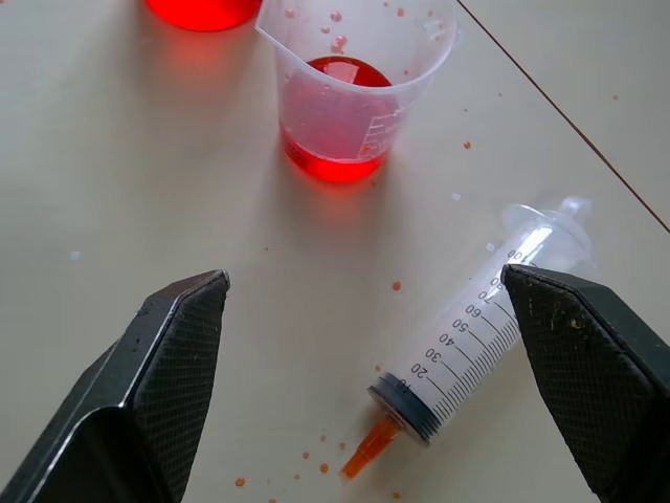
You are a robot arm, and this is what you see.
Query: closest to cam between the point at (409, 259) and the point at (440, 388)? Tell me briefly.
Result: The point at (440, 388), I think.
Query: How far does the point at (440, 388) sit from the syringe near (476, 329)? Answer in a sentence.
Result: I get 35 mm.
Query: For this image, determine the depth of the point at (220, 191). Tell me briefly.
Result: 232 mm, roughly.
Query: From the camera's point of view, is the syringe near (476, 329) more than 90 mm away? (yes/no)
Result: Yes
